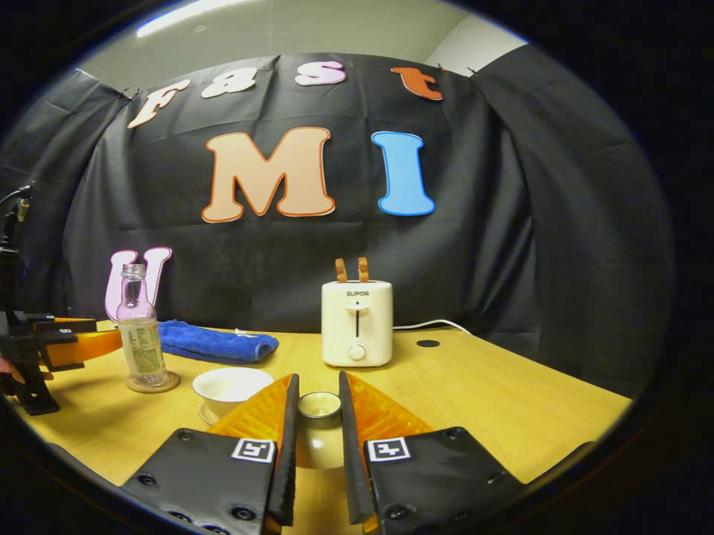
Depth estimate for the point at [352, 370], please. Answer in a sentence.
I'd estimate 390 mm.

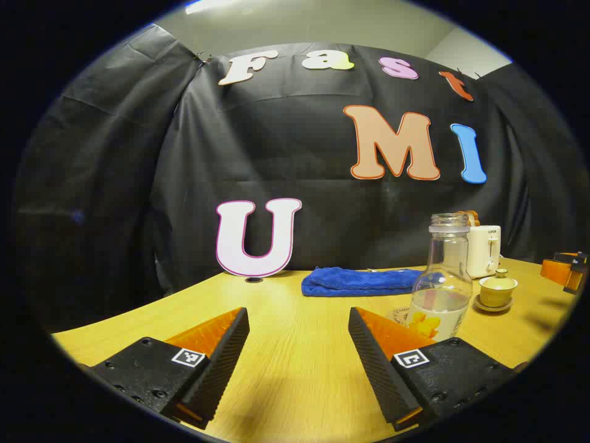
Depth estimate for the point at [307, 129], please. Answer in a sentence.
I'd estimate 615 mm.

